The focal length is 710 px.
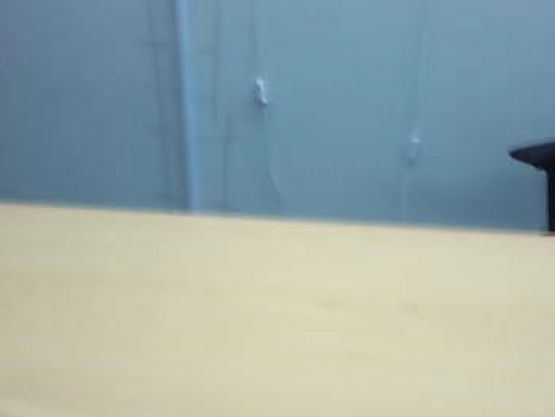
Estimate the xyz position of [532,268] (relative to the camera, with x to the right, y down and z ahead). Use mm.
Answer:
(227, 53, 626)

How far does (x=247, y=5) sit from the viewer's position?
72.19 inches

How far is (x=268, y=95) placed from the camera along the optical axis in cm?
189.8

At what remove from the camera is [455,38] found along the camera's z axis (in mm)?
1749

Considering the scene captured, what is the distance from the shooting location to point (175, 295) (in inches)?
23.05

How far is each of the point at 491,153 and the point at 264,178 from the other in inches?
23.78

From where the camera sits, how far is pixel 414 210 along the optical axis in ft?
6.231

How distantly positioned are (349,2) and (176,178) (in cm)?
66.5

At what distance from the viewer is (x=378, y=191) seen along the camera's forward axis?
1908 millimetres

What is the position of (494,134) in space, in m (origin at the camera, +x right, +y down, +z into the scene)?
(0.545, -0.185, 1.795)

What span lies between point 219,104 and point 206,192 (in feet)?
0.831

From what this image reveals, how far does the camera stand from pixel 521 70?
173.7 centimetres

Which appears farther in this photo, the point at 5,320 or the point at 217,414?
the point at 5,320

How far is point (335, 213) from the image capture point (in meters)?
1.960

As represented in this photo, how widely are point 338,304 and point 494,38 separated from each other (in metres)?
1.346

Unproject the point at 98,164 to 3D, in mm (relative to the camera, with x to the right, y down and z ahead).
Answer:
(-503, -122, 2063)

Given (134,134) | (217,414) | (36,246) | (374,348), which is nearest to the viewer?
(217,414)

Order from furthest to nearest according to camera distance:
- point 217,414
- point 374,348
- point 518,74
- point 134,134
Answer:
1. point 134,134
2. point 518,74
3. point 374,348
4. point 217,414

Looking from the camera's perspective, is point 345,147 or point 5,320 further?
point 345,147

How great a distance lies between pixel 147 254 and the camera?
0.668m

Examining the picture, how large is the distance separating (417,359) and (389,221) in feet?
4.792

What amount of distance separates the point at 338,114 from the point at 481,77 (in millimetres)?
366

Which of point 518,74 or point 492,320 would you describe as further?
point 518,74
